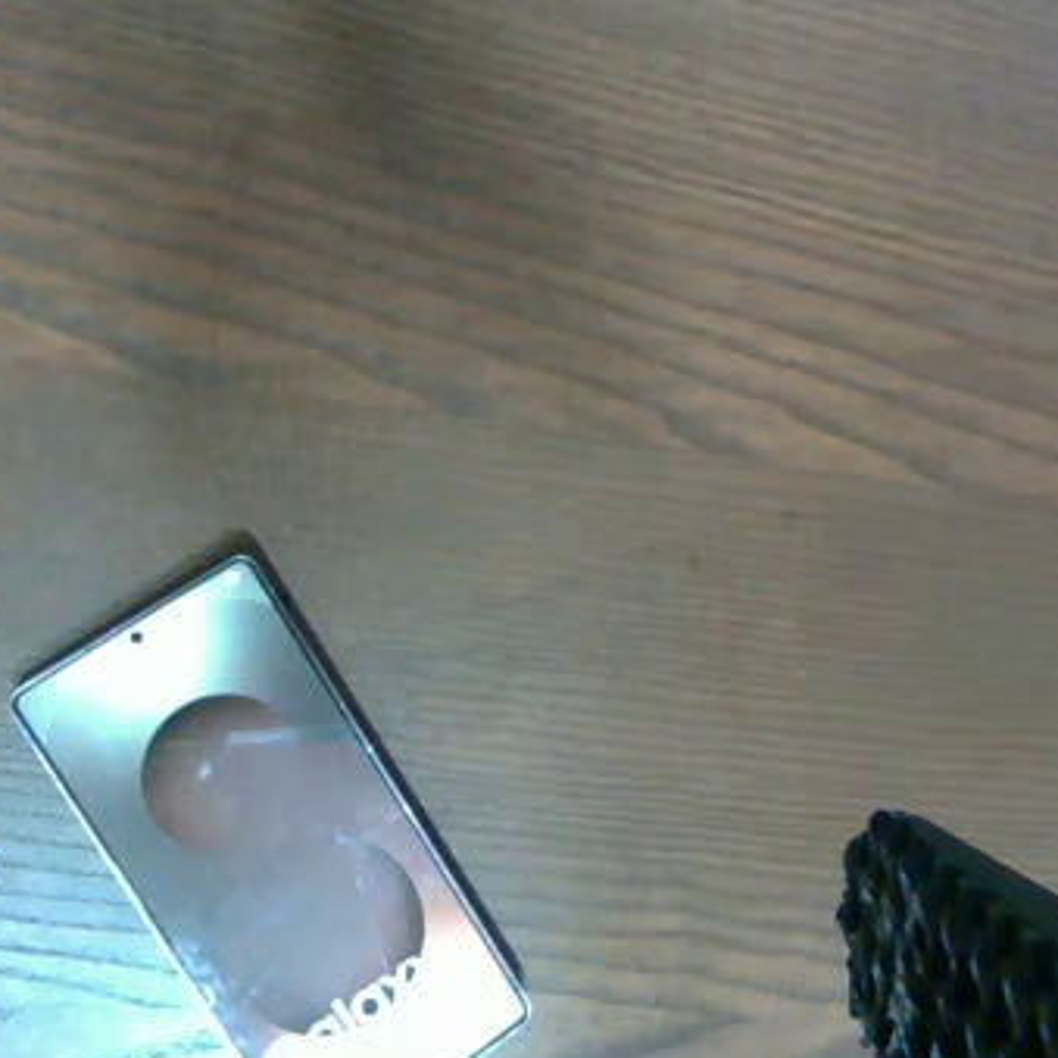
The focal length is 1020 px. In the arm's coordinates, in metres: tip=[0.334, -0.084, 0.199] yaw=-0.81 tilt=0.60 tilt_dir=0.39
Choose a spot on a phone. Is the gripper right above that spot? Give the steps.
Phone: pixel (195, 725)
Where the gripper would land: (244, 696)
Gap right in the picture: about -0.013 m
Gap up in the picture: about -0.008 m
Picture right, in the arm's axes = (cos(yaw), sin(yaw)) = (cos(-0.81), sin(-0.81)) = (0.689, -0.724)
Picture up, in the arm's axes = (-sin(yaw), cos(yaw)) = (0.724, 0.689)
Move = gap right * picture right + gap up * picture up = -0.013 * (0.689, -0.724) + (-0.008) * (0.724, 0.689) = (-0.015, 0.004) m
Goal = tip + move = (0.334, -0.084) + (-0.015, 0.004) = (0.319, -0.080) m
Distance to move = sqrt((-0.015)^2 + 0.004^2) = 0.016 m
Lined up (within 0.02 m)? 0.016 < 0.02, so yes
